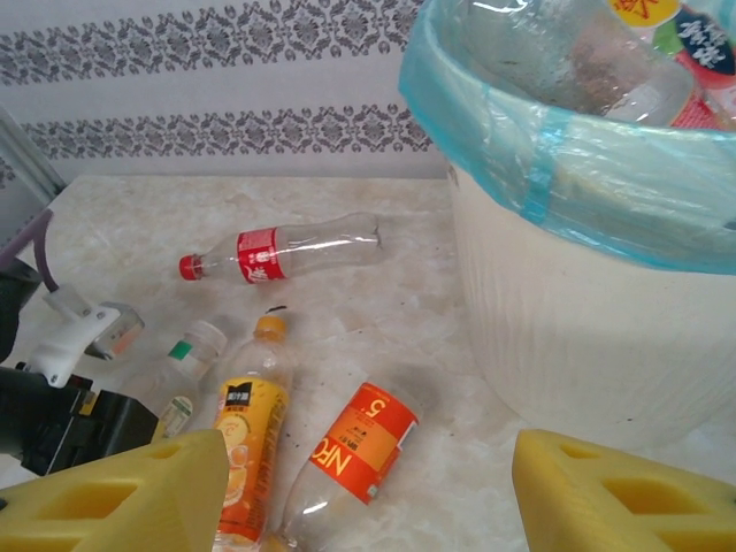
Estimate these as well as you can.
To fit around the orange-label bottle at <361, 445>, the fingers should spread 0.074 meters.
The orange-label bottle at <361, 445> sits 0.338 meters from the camera.
